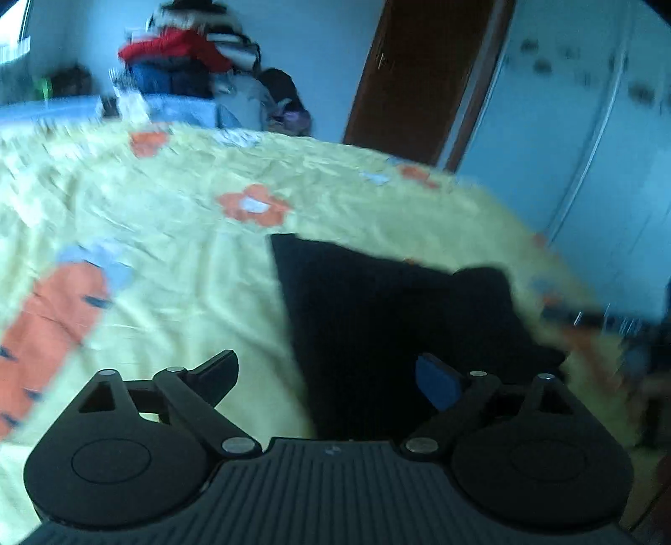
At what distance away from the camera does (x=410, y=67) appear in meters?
2.011

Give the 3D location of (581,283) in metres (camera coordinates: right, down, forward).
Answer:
(0.505, 0.002, 0.490)

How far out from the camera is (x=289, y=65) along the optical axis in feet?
6.366

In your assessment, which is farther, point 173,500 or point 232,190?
point 232,190

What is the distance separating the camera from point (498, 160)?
1.206m

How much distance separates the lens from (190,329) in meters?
0.209

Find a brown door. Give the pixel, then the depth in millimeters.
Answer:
[424,76], 2068 millimeters

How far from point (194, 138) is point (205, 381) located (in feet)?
1.905

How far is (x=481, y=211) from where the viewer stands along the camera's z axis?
1.940ft

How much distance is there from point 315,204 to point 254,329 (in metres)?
0.237

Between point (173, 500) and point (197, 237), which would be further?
point (197, 237)

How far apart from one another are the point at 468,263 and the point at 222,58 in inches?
75.57

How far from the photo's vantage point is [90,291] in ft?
0.664

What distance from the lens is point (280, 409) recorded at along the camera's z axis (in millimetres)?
181

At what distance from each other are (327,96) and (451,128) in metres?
1.117

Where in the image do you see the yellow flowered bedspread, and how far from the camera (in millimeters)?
[176, 235], 285 millimeters

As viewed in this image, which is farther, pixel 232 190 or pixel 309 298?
pixel 232 190

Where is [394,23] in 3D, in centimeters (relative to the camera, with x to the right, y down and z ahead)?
(46.8, -196.7, 174.9)

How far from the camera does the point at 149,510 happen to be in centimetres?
3.6
